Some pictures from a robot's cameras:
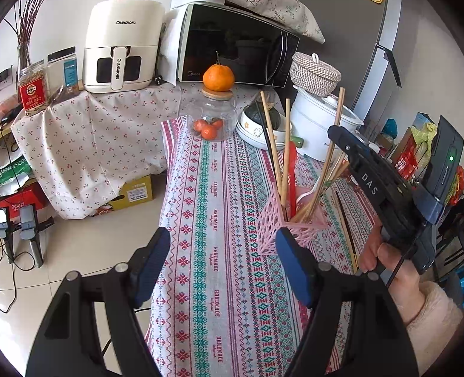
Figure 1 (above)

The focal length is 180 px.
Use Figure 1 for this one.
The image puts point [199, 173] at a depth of 0.380 m.
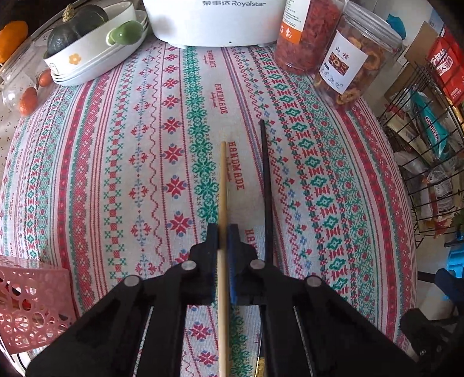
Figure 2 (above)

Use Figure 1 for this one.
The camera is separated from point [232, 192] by 0.366 m.
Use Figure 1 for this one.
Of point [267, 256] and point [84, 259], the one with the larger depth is point [84, 259].
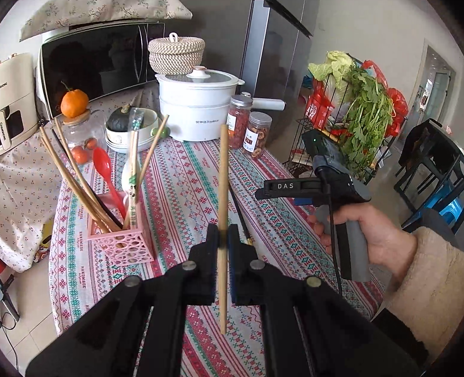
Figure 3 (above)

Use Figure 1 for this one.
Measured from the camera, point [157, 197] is 0.686 m away.
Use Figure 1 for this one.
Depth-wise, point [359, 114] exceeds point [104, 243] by 0.084 m.
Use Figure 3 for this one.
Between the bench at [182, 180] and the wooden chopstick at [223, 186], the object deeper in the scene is the bench.
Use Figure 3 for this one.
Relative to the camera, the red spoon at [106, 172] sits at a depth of 0.204 m.
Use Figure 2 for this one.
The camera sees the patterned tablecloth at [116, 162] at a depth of 0.137 m.
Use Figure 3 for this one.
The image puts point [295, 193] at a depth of 0.226 m.
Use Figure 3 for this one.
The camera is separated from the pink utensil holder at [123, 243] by 0.209 m.
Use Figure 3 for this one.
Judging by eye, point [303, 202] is 0.336 m from the camera.
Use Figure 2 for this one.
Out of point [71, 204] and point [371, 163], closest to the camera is point [71, 204].
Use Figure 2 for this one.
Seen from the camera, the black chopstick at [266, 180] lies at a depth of 0.138 m.
